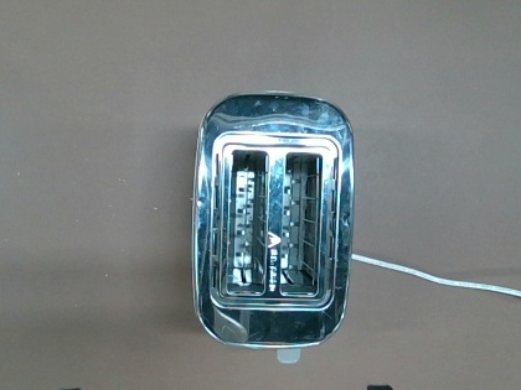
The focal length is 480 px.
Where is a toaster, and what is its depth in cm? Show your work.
Location: (274, 224)
Opposite edges: (269, 347), (276, 92)
Size in pixels = √((276 − 269)² + (347 − 92)²) = 255 px
True size ≈ 24.7 cm
Distance = focal length × true size / size in pixels = 480 × 24.7 / 255 = 46.5 cm
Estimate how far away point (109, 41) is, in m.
0.615
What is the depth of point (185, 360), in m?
0.648
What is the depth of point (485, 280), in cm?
66.6
